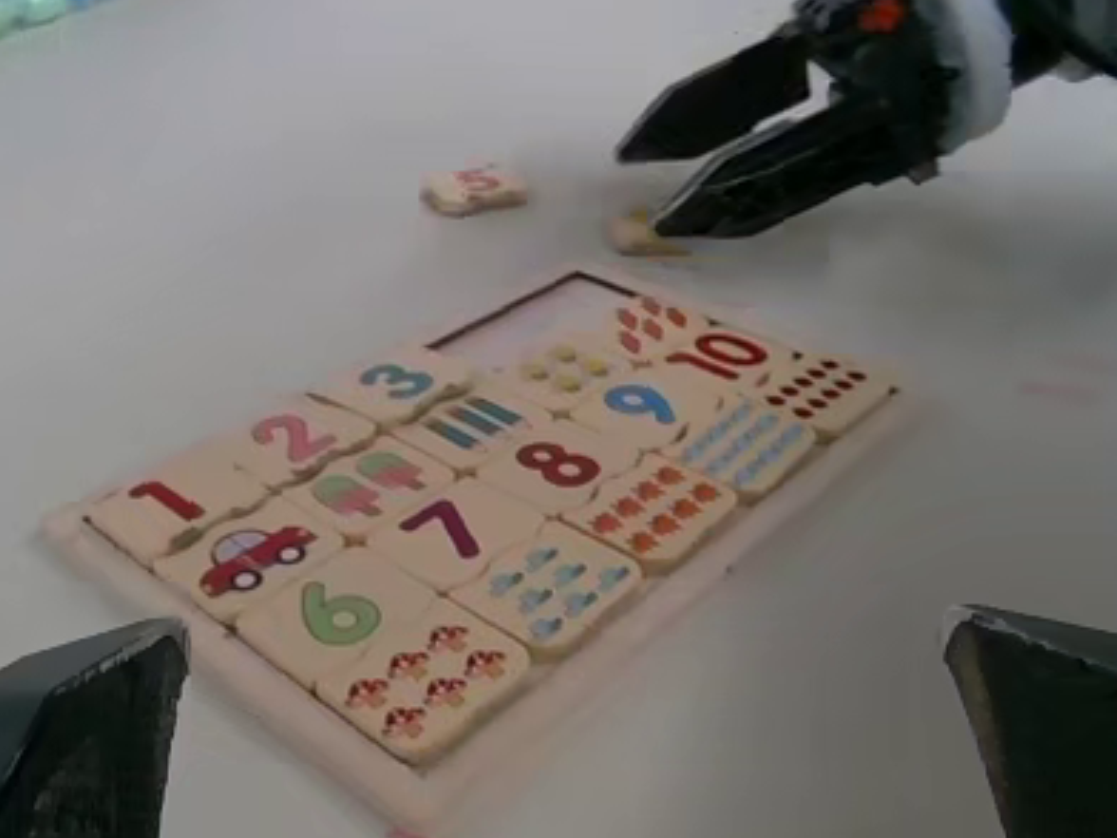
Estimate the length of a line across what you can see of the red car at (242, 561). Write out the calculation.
Real size ≈ 2.6 cm
Opposite edges: (204, 584), (299, 528)
Size in pixels = √((299 - 204)² + (584 - 528)²) = 110 px
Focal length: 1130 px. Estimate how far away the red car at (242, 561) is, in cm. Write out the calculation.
Depth = focal length × real size / size in pixels = 1130 × 2.6 / 110 = 26.7 cm
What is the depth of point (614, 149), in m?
0.467
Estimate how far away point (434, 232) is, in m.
0.403
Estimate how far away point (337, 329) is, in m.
0.344
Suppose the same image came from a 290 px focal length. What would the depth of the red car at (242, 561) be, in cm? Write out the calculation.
Depth = focal length × real size / size in pixels = 290 × 2.6 / 110 = 6.9 cm
